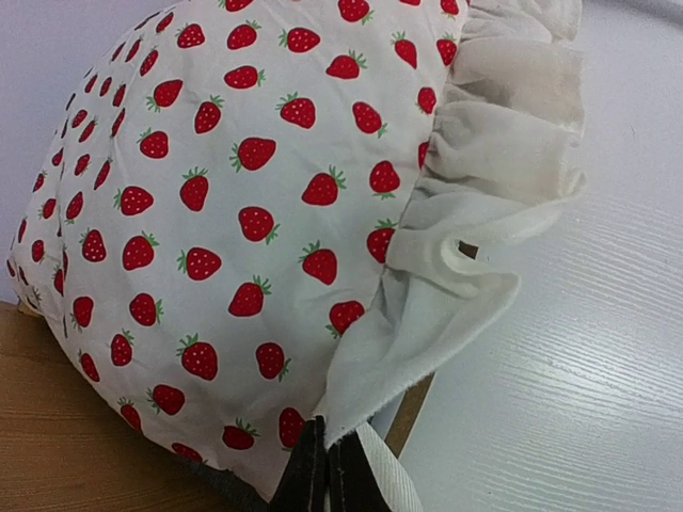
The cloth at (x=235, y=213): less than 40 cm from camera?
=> Yes
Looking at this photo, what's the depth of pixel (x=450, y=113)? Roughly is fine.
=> Approx. 18 cm
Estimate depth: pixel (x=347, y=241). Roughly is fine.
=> Approx. 17 cm
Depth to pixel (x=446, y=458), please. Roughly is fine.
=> Approx. 21 cm
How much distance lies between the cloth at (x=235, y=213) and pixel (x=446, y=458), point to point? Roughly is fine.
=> Approx. 21 cm
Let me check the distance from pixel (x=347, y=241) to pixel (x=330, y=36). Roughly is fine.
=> Approx. 11 cm
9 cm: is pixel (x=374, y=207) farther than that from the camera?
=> Yes
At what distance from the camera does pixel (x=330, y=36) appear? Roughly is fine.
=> Approx. 16 cm
